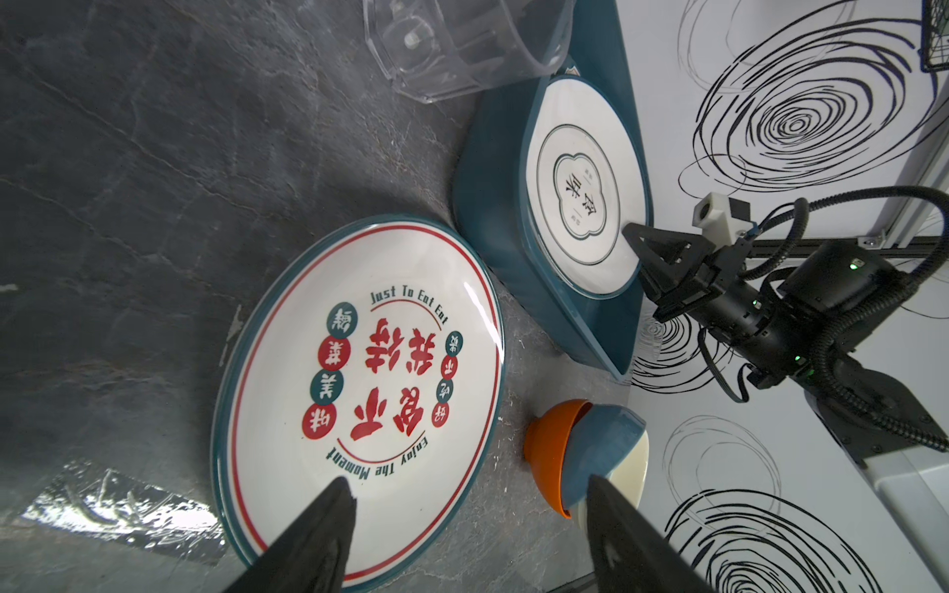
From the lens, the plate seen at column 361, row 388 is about 19.2 centimeters away.
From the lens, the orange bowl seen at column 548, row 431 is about 33.7 centimeters away.
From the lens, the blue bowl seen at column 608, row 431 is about 30.6 centimeters away.
